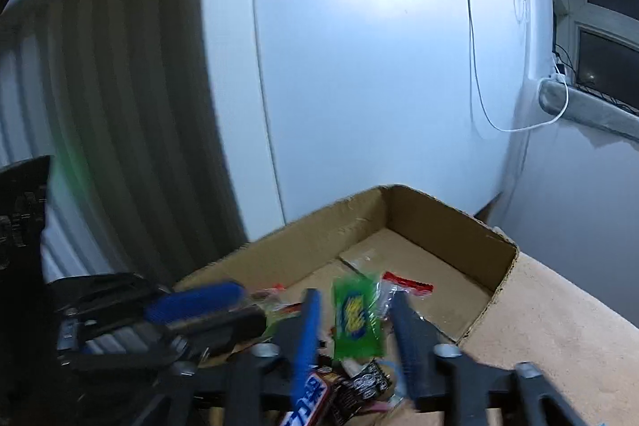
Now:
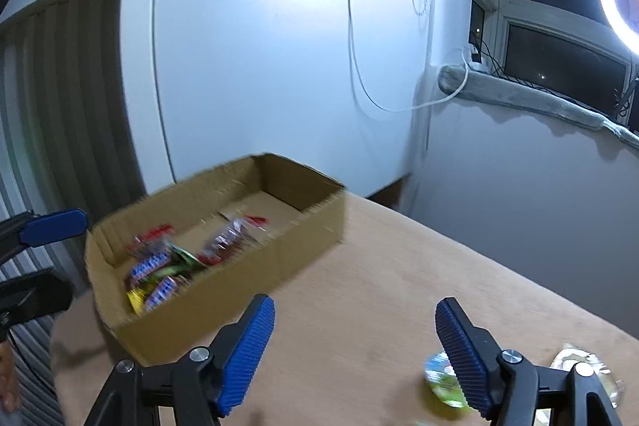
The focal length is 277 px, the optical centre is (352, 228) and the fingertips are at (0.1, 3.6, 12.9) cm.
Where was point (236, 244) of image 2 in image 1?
[388, 319]
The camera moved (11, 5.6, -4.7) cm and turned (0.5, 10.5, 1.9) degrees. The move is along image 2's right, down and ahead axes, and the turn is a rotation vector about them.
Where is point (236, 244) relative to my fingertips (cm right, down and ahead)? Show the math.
Same point in image 1: (388, 319)
Lens distortion: too large to triangulate
Depth ≈ 25.0 cm
Right of the camera ≈ -11.3 cm
Down from the camera ≈ 1.6 cm
Offset = (right, down, depth) - fingertips = (-11.3, 1.6, 25.0) - (0.1, 3.6, 12.9) = (-11.4, -2.0, 12.1) cm
Between the fingers? no
